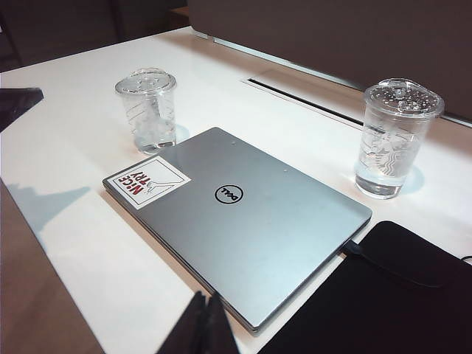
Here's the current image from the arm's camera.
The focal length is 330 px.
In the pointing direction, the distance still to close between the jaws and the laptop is 27 centimeters.
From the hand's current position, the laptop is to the right.
